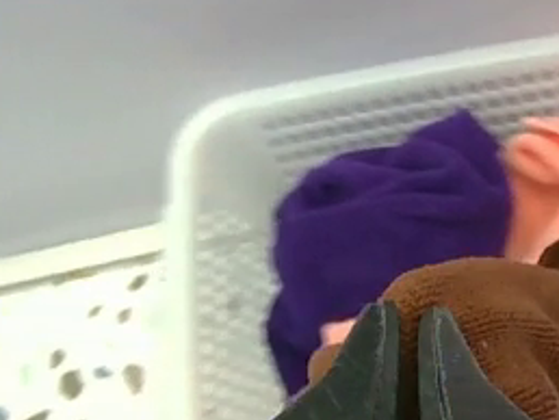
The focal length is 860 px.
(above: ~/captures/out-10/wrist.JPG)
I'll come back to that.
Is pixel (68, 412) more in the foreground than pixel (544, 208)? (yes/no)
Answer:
no
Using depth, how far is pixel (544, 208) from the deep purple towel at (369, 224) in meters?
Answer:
0.097 metres
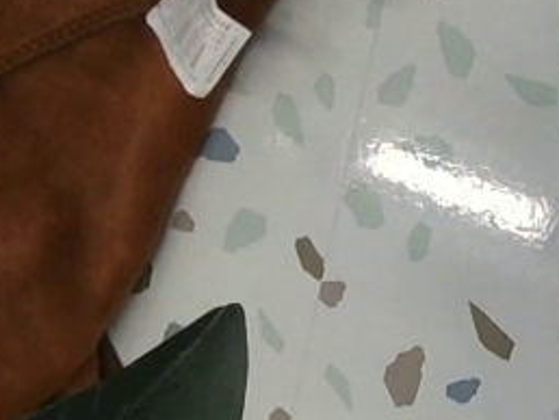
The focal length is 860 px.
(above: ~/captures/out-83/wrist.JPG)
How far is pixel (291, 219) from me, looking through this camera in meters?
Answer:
0.265 metres
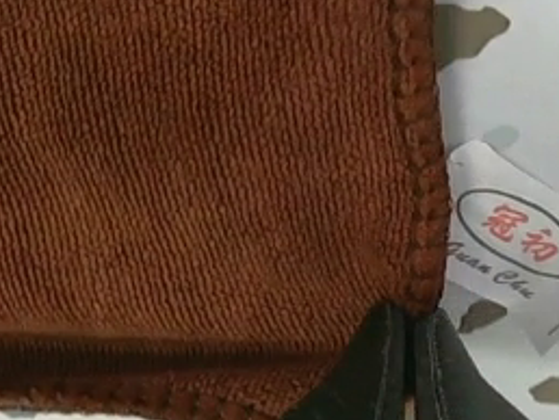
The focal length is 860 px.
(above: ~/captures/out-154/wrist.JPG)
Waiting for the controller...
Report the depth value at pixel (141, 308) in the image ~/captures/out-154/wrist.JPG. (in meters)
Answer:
0.155 metres
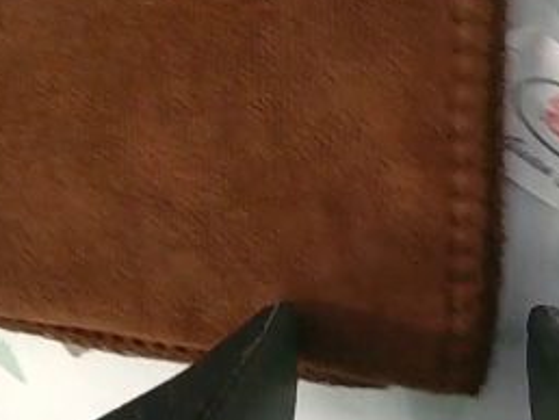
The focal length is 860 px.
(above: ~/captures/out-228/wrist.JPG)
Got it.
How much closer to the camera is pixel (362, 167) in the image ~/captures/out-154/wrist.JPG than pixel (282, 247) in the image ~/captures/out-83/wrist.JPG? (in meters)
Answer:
0.137 metres
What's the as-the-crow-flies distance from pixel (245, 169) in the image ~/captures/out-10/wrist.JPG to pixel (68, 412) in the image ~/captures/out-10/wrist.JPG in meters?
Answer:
0.190 metres
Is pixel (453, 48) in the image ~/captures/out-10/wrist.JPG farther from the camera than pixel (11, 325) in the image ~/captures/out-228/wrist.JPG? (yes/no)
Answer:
yes
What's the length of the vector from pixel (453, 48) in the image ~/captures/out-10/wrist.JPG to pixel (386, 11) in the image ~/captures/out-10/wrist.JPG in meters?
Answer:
0.054 metres
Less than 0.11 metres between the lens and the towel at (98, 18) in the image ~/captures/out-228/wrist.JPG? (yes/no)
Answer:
no
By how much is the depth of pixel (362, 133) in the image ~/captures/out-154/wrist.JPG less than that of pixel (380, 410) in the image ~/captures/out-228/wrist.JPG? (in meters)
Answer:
0.039 metres
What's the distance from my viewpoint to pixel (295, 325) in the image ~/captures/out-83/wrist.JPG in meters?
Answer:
0.270 metres
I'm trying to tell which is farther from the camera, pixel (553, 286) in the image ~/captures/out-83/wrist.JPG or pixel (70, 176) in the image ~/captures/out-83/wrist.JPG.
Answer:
pixel (70, 176) in the image ~/captures/out-83/wrist.JPG
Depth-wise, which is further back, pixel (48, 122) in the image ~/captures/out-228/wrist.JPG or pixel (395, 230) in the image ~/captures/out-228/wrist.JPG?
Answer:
pixel (48, 122) in the image ~/captures/out-228/wrist.JPG
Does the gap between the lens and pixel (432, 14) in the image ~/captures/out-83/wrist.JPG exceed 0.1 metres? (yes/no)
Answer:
yes
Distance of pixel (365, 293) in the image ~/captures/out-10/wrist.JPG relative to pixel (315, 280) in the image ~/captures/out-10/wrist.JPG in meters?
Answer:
0.030 metres
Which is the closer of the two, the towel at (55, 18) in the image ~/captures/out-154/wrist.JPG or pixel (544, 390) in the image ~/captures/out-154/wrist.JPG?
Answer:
the towel at (55, 18) in the image ~/captures/out-154/wrist.JPG
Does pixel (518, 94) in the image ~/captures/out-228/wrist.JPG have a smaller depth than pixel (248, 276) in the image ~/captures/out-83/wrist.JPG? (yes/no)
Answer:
yes
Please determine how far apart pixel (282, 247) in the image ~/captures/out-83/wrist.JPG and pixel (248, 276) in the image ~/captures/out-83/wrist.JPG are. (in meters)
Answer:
0.018 metres
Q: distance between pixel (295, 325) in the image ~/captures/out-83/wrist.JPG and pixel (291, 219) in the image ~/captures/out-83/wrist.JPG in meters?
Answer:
0.034 metres
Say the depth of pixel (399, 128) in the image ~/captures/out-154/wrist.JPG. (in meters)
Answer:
0.127 metres
